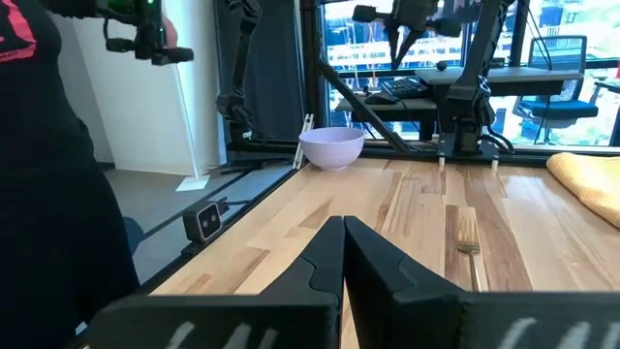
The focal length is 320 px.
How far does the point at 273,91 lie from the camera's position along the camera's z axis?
306.2cm

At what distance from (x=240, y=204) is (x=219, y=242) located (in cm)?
10.8

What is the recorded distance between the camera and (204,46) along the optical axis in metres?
2.969

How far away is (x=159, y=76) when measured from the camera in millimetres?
2787

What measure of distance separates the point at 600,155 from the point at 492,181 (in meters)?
0.270

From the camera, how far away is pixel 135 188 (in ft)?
9.510

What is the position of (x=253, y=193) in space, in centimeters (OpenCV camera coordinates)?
(-12.0, 3.4, 61.8)

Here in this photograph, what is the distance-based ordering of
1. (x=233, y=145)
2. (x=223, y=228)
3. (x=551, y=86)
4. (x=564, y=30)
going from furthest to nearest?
(x=564, y=30)
(x=551, y=86)
(x=233, y=145)
(x=223, y=228)

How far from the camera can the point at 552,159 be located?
24.84 inches

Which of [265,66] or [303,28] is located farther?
[265,66]

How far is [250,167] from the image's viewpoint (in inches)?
127.99

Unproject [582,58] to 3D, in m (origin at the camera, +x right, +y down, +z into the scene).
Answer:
(2.558, -1.118, 2.970)

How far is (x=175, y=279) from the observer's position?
380mm

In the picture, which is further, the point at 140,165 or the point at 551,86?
the point at 140,165

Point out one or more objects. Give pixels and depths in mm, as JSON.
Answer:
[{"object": "fork", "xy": [467, 233], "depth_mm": 441}]

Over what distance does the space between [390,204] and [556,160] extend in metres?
0.369

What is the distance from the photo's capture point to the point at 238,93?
0.850 metres

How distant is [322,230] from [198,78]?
10.493 feet
